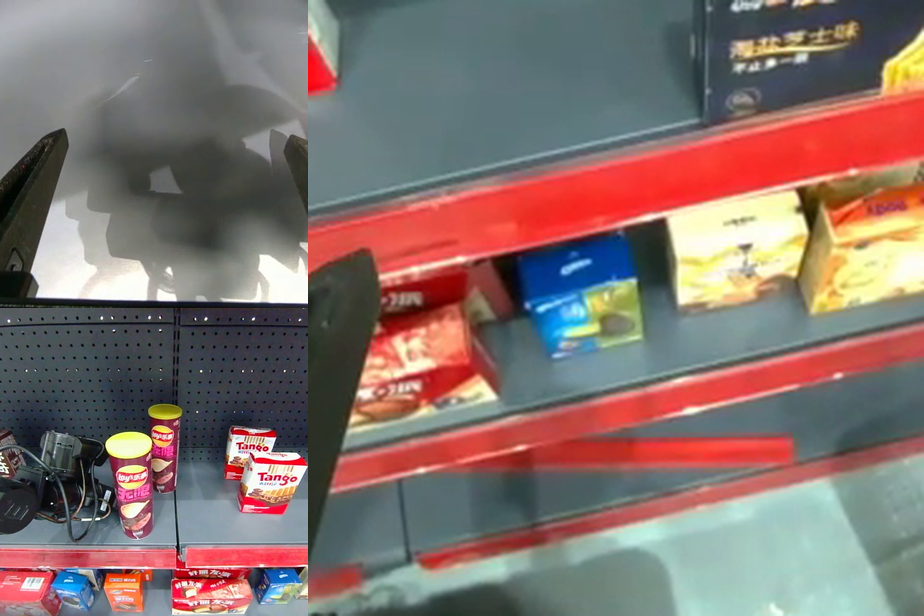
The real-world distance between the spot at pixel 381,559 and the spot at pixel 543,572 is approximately 0.231 metres.
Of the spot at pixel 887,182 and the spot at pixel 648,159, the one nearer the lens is the spot at pixel 648,159.
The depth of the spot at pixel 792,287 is 0.798 metres.
